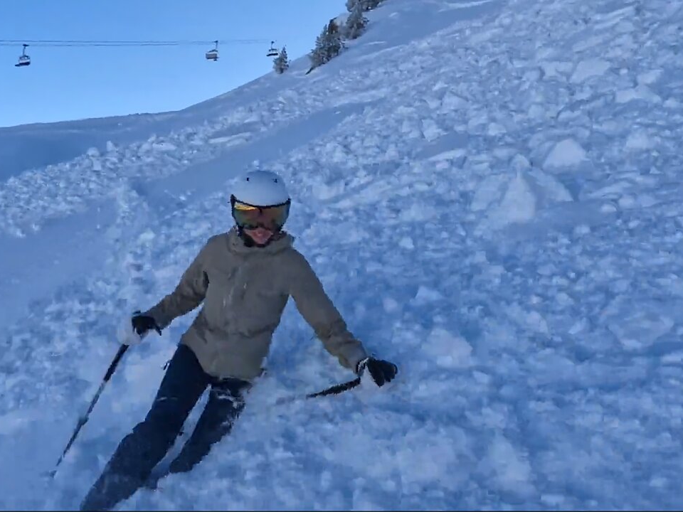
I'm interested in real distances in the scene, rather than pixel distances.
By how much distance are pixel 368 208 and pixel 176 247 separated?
211 centimetres

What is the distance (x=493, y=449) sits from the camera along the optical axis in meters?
3.37

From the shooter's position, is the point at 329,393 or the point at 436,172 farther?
the point at 436,172

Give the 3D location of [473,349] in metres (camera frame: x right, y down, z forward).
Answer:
(0.82, 0.58, 4.32)

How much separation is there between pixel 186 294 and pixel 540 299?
2.47 metres

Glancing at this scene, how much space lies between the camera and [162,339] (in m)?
4.99

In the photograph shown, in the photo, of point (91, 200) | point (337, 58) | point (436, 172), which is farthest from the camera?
point (337, 58)

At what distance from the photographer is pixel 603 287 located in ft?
16.3

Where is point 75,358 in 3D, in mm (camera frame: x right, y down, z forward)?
(-1923, 744, 4856)

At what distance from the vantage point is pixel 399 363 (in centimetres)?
433

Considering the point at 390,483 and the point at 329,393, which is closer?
the point at 390,483

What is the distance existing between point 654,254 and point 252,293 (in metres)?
3.20

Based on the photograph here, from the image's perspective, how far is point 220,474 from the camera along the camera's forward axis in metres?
3.35

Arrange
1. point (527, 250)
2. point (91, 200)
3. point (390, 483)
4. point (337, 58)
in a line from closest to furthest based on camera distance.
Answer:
point (390, 483)
point (527, 250)
point (91, 200)
point (337, 58)

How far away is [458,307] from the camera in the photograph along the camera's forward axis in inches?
196

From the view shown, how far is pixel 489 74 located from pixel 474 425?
990 centimetres

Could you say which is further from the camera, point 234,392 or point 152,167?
point 152,167

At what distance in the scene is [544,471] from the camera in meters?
3.20

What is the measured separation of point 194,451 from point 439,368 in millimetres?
1561

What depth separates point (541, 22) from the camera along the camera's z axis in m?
15.7

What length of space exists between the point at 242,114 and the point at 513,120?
7.44 m

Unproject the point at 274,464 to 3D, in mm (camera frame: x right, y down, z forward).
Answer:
(-334, 1040, 3414)

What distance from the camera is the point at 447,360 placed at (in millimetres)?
4275
